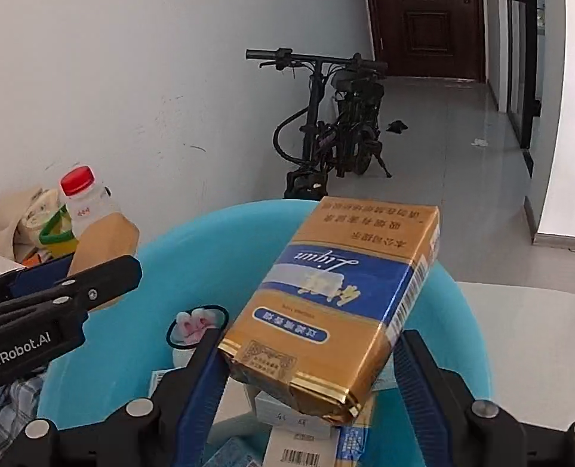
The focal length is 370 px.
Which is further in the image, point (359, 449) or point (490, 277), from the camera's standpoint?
point (490, 277)

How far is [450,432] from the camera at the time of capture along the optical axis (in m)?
0.065

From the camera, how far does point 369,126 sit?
1743mm

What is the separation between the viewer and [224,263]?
0.303 m

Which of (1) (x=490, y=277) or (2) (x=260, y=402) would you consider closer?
(2) (x=260, y=402)

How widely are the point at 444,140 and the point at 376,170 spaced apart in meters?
0.620

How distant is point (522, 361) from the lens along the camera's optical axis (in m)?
0.280

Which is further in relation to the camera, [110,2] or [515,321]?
[110,2]

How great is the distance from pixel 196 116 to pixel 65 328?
115.8 centimetres

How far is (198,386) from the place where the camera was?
0.284 feet

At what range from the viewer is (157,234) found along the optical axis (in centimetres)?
108.5

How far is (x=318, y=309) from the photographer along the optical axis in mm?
108

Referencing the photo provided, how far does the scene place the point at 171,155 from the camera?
3.633 ft

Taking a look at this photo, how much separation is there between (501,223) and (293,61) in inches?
45.78

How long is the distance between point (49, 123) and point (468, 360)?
0.895m

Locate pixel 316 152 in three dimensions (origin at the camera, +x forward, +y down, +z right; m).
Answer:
(1.343, -0.303, 0.107)

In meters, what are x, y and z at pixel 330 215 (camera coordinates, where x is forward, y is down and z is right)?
(0.141, -0.007, 0.017)

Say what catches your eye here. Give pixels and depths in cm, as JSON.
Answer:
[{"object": "gold-and-blue carton", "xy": [334, 302], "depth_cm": 10.8}]
